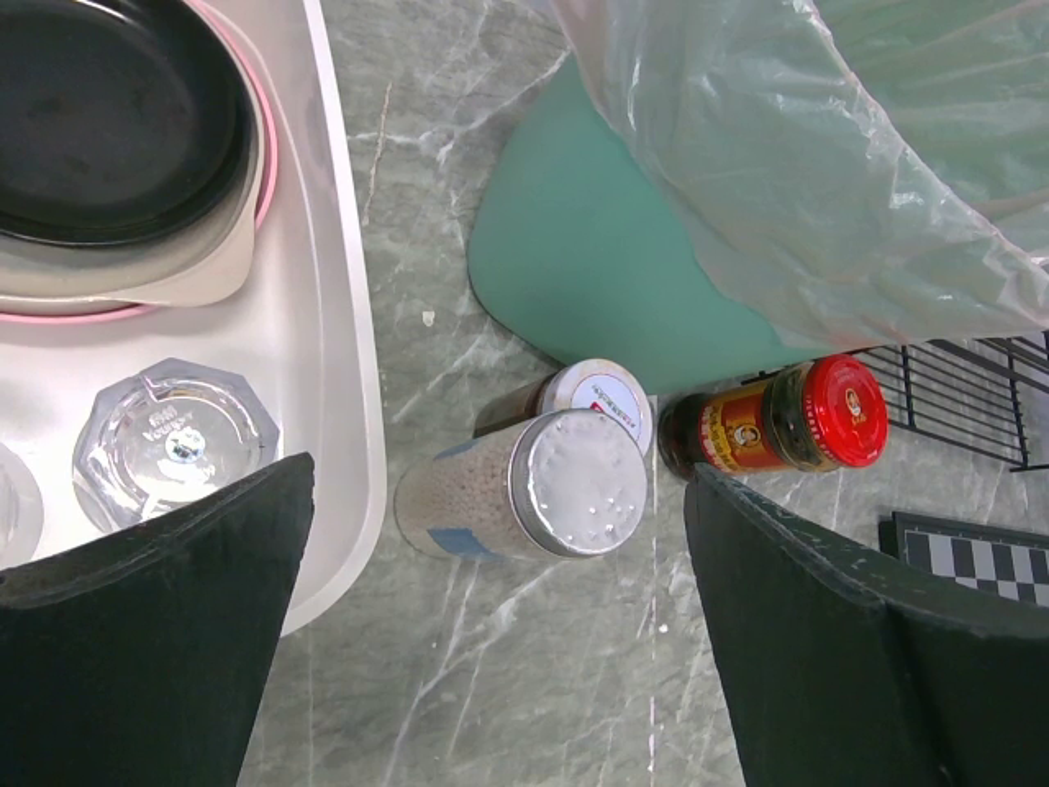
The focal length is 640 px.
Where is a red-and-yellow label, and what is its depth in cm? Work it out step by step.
Pixel: (733, 438)
Edge pixels: (731, 393), (749, 471)
Apparent size = sqrt((749 - 731)^2 + (471 - 393)^2) = 80 px
Real size: about 5.1 cm
Distance from the camera = focal length * real size / apparent size = 640 * 5.1 / 80 = 40.8 cm
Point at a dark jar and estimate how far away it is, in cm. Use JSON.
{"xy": [817, 417], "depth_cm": 34.9}
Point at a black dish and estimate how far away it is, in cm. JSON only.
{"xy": [125, 105], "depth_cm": 30.1}
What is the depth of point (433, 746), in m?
0.342
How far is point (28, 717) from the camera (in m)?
0.065
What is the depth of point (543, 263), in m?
0.343
